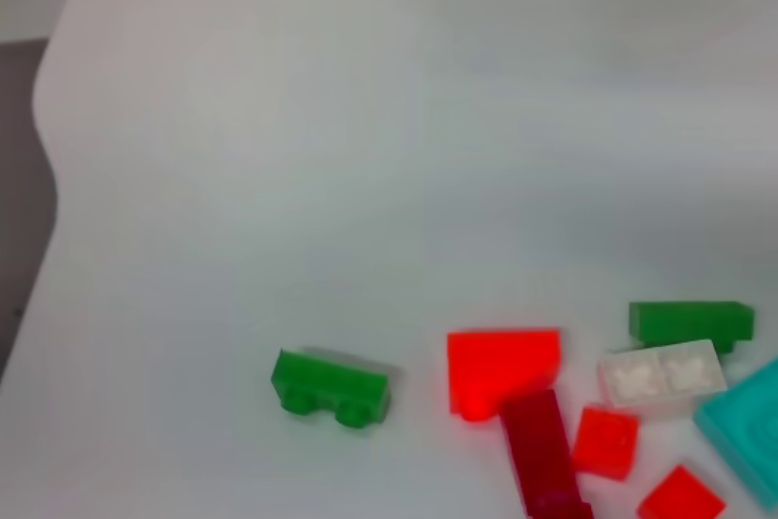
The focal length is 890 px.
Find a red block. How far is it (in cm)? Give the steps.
Pixel: (497, 366)
Edges: (449, 376), (557, 373)
Span in pixels = √((557 − 449)² + (376 − 373)²) = 108 px
Actual span ≈ 3.1 cm
Depth = focal length × actual span ÷ span in pixels = 890 × 3.1 ÷ 108 = 25.5 cm
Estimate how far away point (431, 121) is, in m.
0.304
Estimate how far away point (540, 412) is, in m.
0.248
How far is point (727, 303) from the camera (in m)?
0.266
